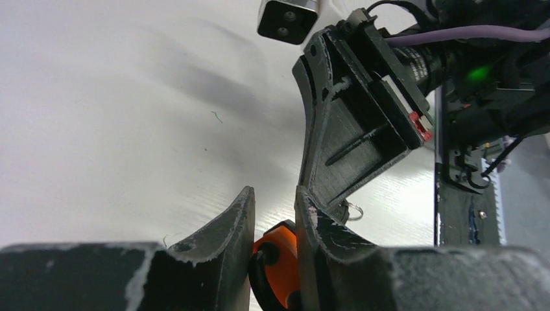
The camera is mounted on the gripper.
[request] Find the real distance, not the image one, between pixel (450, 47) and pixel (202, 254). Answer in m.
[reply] Around 0.231 m
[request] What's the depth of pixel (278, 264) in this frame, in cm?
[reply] Around 12.7 cm
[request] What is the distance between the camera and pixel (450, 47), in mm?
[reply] Around 210 mm
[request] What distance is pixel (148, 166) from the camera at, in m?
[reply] Around 0.259 m
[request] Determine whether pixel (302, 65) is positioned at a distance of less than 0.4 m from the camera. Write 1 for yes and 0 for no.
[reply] 1
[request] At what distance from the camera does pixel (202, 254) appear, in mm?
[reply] Around 66 mm
